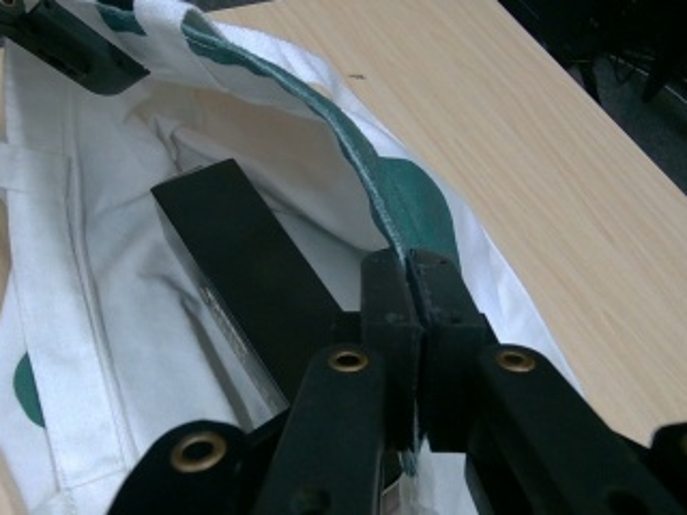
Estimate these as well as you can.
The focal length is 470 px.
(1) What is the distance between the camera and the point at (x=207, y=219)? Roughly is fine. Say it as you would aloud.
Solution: Twenty-four centimetres.
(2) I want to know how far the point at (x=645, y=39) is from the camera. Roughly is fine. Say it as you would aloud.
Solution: One hundred fifty-nine centimetres.
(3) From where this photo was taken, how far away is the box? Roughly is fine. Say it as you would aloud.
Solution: Twenty-four centimetres.
